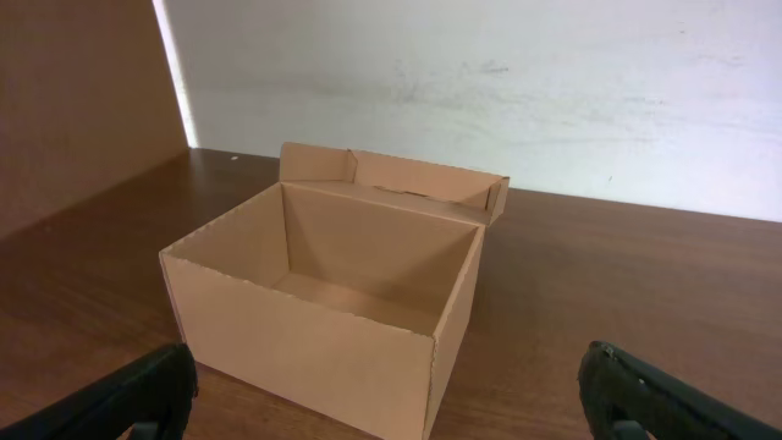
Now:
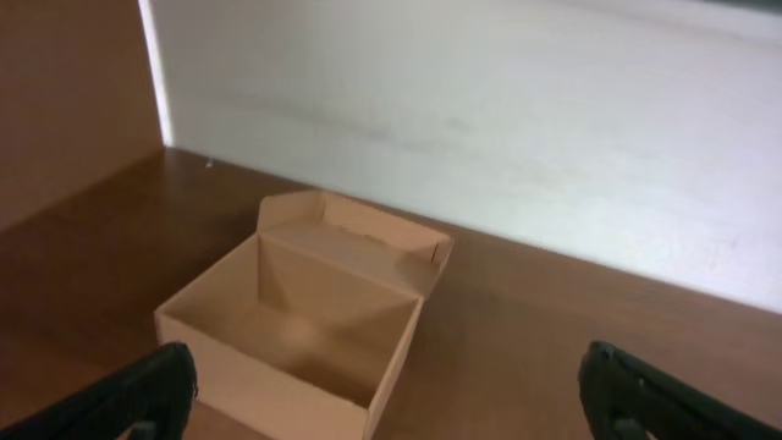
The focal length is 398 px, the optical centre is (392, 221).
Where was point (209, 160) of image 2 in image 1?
[234, 154]
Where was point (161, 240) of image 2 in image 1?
[184, 223]
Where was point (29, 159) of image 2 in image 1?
[49, 153]
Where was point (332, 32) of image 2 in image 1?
out of view
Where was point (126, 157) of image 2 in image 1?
[150, 157]
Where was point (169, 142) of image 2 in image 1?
[193, 143]
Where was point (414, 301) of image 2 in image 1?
[474, 229]
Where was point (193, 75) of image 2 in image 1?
[211, 66]
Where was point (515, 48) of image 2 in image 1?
out of view
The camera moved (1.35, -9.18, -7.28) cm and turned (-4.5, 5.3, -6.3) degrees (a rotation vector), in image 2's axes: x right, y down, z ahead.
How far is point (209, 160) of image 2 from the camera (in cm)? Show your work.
Same point in image 1: (234, 154)
Lens distortion: small
Without the rotation = (234, 154) rotated by (4.5, -5.3, 6.3) degrees = (197, 98)
Disparity in y = 98 - 160 = -62 px
Pixels from centre = 98 - 221 = -123 px
Depth = (focal length · move down - pixels from centre · move ahead) / disparity = (398 · (-9.18) - (-123) · (-7.28)) / (-62) = (-3653.64 - 895.44) / (-62) = -4549.08 / (-62) = 73.4 cm
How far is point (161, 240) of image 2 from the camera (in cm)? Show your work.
Same point in image 1: (184, 223)
Lens distortion: small
Without the rotation = (184, 223) rotated by (4.5, -5.3, 6.3) degrees = (136, 165)
Disparity in y = 165 - 240 = -75 px
Pixels from centre = 165 - 221 = -56 px
Depth = (focal length · move down - pixels from centre · move ahead) / disparity = (398 · (-9.18) - (-56) · (-7.28)) / (-75) = (-3653.64 - 407.68) / (-75) = -4061.32 / (-75) = 54.2 cm
